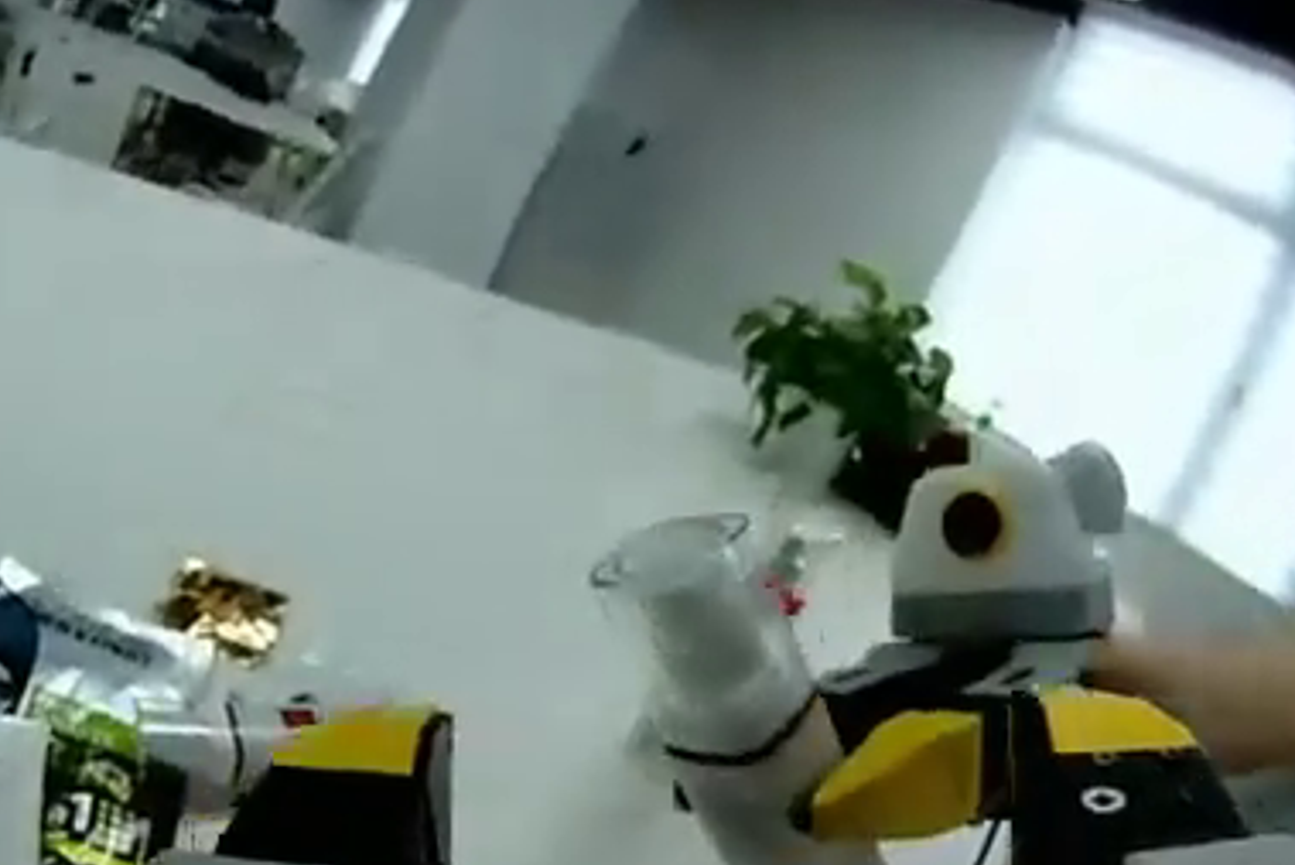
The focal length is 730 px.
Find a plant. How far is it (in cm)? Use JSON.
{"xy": [859, 360], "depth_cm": 109.0}
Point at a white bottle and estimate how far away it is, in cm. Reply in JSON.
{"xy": [736, 712], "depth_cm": 12.4}
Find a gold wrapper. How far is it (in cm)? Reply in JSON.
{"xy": [213, 606], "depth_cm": 28.2}
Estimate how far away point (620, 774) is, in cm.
34.5
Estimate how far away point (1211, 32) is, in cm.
210.7
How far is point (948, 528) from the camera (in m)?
0.245
